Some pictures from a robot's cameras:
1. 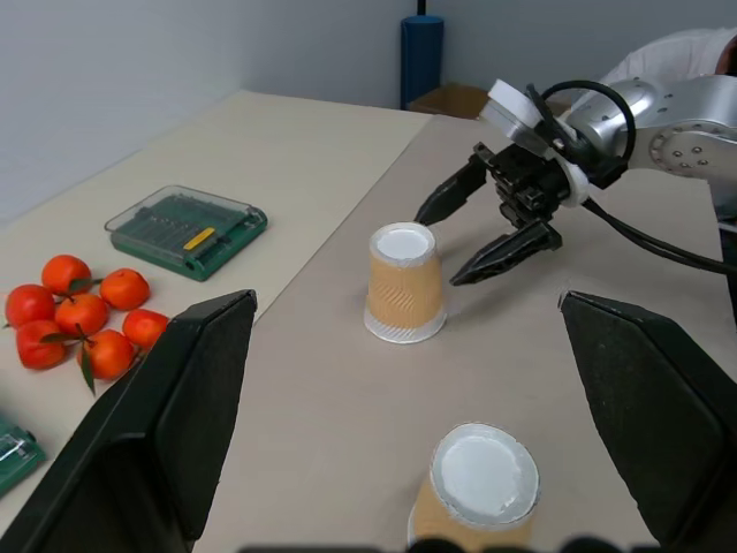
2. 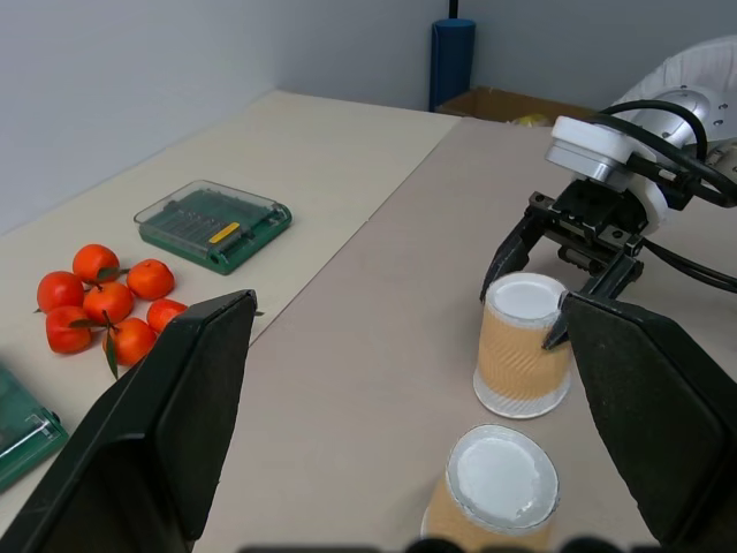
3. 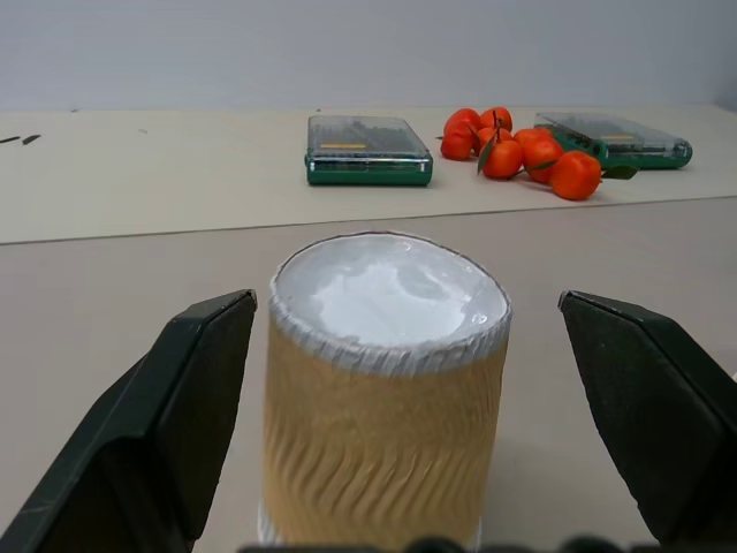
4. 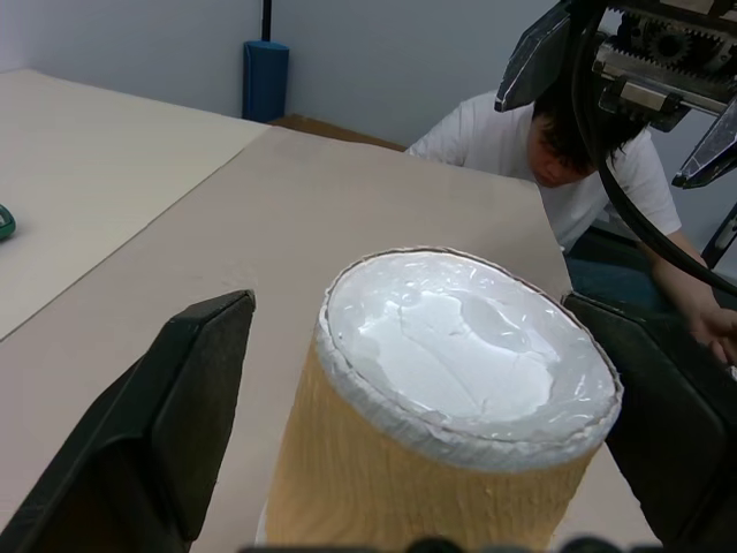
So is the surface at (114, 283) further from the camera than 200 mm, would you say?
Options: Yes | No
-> Yes
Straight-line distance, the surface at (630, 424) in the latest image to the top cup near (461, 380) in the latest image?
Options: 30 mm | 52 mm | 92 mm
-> 30 mm
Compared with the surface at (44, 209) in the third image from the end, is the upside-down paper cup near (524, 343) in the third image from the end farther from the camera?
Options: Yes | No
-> No
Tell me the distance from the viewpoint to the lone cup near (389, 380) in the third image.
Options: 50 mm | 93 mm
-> 93 mm
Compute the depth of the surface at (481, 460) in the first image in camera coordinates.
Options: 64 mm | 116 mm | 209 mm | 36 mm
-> 209 mm
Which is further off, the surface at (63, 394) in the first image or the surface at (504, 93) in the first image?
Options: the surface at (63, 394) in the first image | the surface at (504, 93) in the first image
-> the surface at (63, 394) in the first image
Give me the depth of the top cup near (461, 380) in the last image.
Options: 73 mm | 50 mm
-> 73 mm
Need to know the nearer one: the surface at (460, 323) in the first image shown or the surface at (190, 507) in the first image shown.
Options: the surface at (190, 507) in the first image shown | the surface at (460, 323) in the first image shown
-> the surface at (190, 507) in the first image shown
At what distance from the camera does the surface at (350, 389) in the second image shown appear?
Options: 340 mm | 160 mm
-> 340 mm
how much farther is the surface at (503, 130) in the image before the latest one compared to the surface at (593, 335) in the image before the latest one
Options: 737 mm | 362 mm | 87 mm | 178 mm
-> 362 mm
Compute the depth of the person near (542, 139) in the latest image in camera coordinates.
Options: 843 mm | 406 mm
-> 843 mm
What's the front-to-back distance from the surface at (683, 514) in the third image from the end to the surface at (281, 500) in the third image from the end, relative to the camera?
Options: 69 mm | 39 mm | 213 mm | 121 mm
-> 213 mm
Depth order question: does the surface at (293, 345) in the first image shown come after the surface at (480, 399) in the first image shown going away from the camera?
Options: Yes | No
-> Yes
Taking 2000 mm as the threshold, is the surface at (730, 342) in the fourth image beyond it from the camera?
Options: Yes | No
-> No
